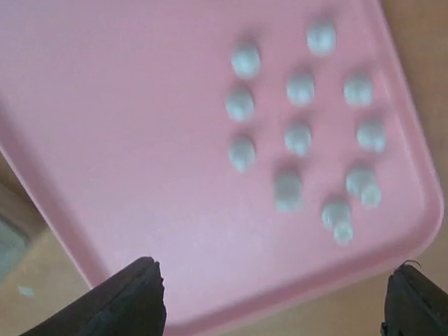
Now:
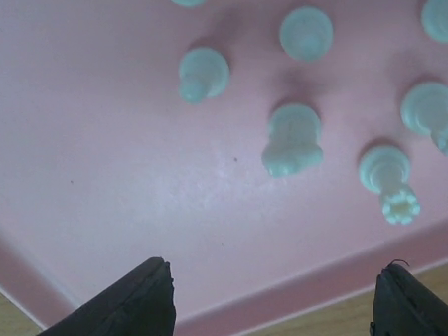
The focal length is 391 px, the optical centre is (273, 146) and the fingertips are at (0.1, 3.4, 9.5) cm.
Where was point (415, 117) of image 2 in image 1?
[352, 184]
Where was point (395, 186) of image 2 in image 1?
[341, 222]
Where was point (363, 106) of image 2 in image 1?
[325, 176]
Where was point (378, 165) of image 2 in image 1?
[332, 209]
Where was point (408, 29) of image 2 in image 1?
[350, 140]
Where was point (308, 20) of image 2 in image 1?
[300, 132]
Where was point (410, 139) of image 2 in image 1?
[350, 196]
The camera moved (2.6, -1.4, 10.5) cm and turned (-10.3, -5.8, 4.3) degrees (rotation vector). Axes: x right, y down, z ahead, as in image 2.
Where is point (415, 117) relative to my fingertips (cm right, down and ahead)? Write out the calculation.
Match in image 1: (352, 184)
Lens distortion: small
Corrected for the turn = (352, 184) rotated by (10.3, 5.8, -4.3) degrees = (394, 106)
Disparity in x = 394 - 415 = -21 px
Pixels from centre = 394 - 273 = 121 px
Depth = (focal length × move right - pixels from centre × move ahead) / disparity = (391 × 2.6 - 121 × 10.5) / (-21) = (1016.6 - 1270.5) / (-21) = -253.9 / (-21) = 12.1 cm
Right of the camera = (x - centre x) × depth / focal length = (415 - 273) × 12.1 / 391 = 4.4 cm
Down from the camera = (y - centre y) × depth / focal length = (117 - 146) × 12.1 / 391 = -0.9 cm
Offset = (right, down, depth) - fingertips = (4.4, -0.9, 12.1) - (0.1, 3.4, 9.5) = (4.3, -4.3, 2.6) cm
Between the fingers? no
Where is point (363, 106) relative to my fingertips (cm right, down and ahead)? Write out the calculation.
Match in image 1: (325, 176)
Lens distortion: small
Corrected for the turn = (325, 176) rotated by (10.3, 5.8, -4.3) degrees = (366, 100)
Disparity in y = 100 - 106 = -6 px, too small to triangulate
Depth ≈ 13.0 cm
Right of the camera = (x - centre x) × depth / focal length = (363 - 273) × 13.0 / 391 = 3.0 cm
Down from the camera = (y - centre y) × depth / focal length = (106 - 146) × 13.0 / 391 = -1.3 cm
Offset = (right, down, depth) - fingertips = (3.0, -1.3, 13.0) - (0.1, 3.4, 9.5) = (2.9, -4.7, 3.5) cm
Between the fingers? no
